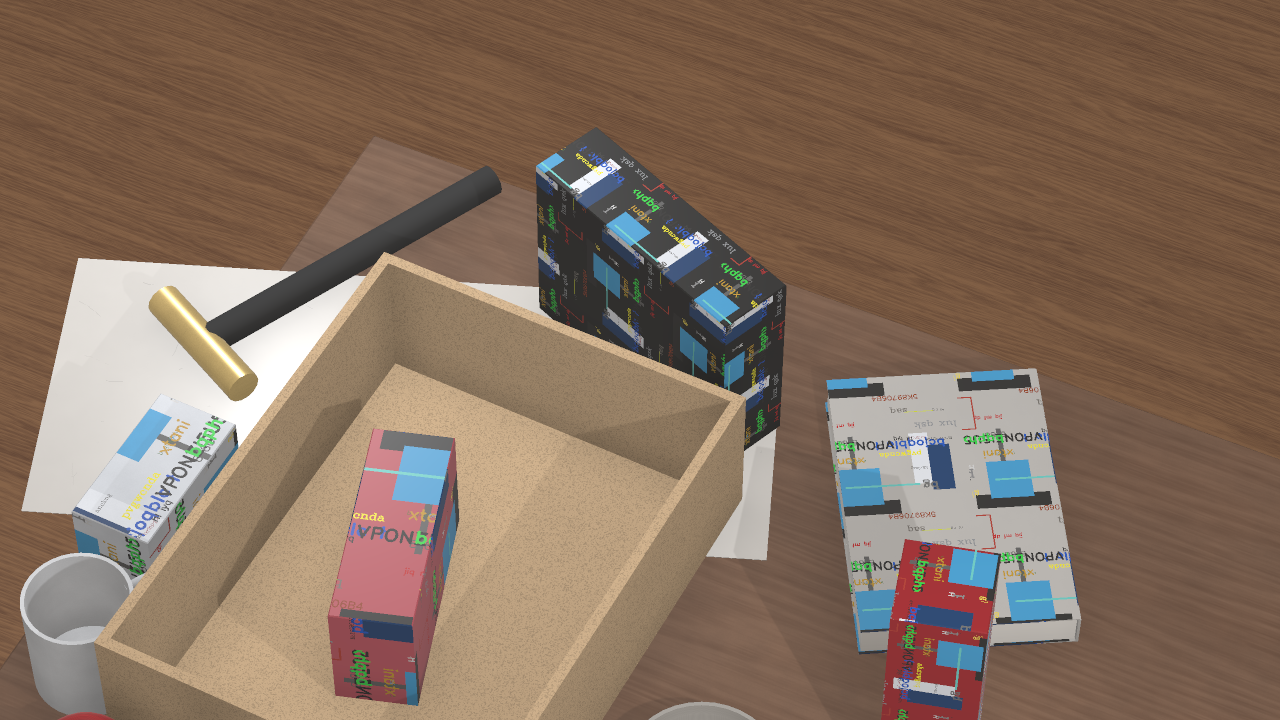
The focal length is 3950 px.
What's the distance from my viewpoint to the mug @ 71,626? (Unit: metres)
2.85

From where this photo was taken, how far away is the surface at 356,539? (Unit: metres)
2.79

Report the depth value at the book @ 952,492. (Unit: metres)
2.91

The surface at 652,524 is how far from the camera? (Unit: metres)
2.77

What's the length of the vector from the box @ 657,276 to the surface at 902,3? (Unit: metres)
1.35

For the surface at 68,545 and the box @ 657,276, whose distance to the camera is larger?
surface at 68,545

Range to the surface at 902,3? (Unit: metres)
4.16

What's the depth of the surface at 656,165 in this frame? (Unit: metres)
4.01

